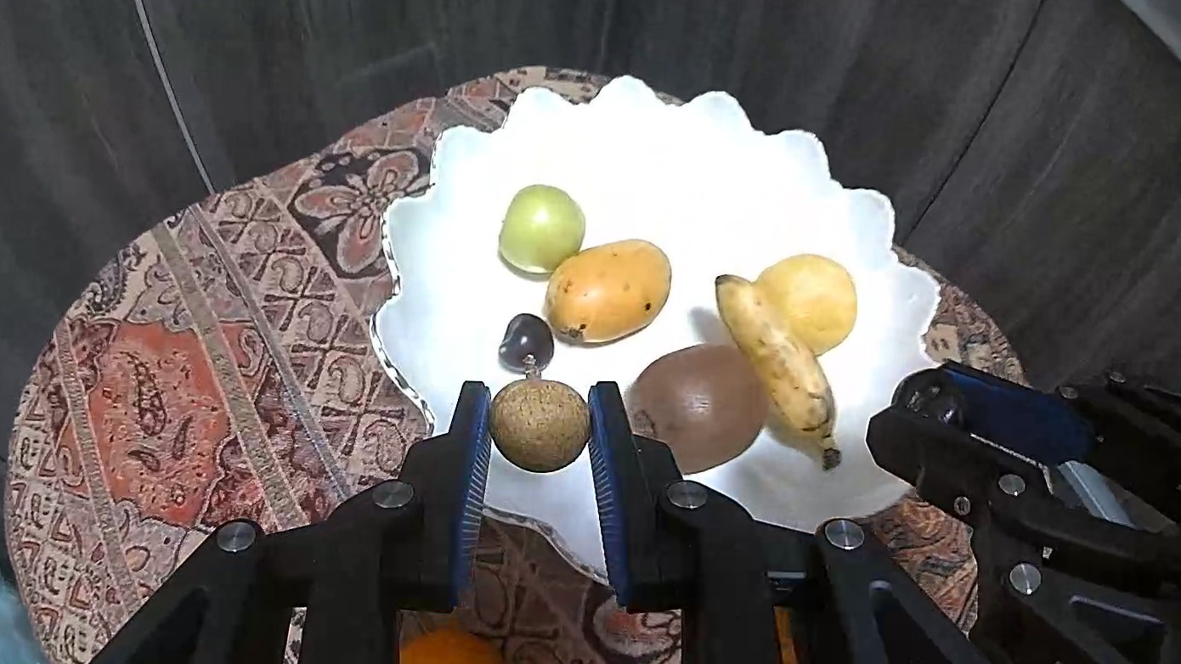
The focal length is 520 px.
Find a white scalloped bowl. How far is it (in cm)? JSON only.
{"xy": [731, 199], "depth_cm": 31.0}
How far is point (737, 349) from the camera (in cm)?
21.8
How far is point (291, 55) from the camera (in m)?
0.340
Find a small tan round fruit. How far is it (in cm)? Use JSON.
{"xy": [537, 421], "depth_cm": 10.6}
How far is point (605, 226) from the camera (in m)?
0.308
